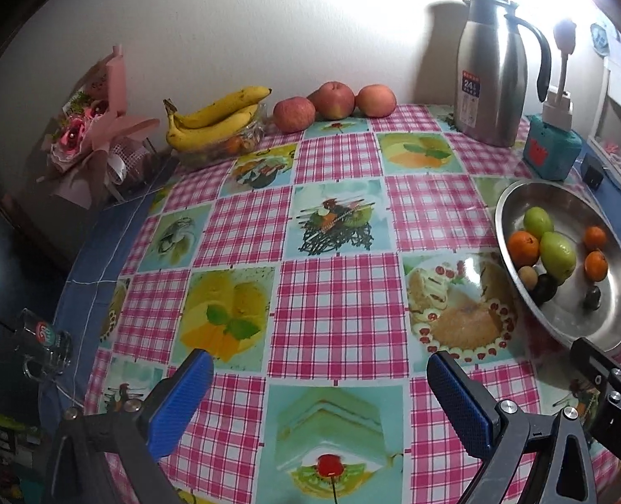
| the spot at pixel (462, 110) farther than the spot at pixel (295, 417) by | 0.155 metres |
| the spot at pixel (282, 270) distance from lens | 0.274 metres |
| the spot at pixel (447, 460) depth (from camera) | 0.126 metres |
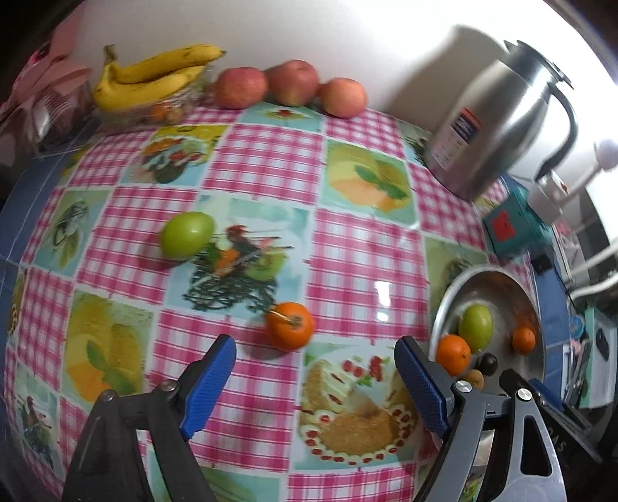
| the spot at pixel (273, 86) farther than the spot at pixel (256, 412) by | 0.111 metres |
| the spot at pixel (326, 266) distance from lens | 0.213 metres |
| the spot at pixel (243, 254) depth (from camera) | 0.203 metres |
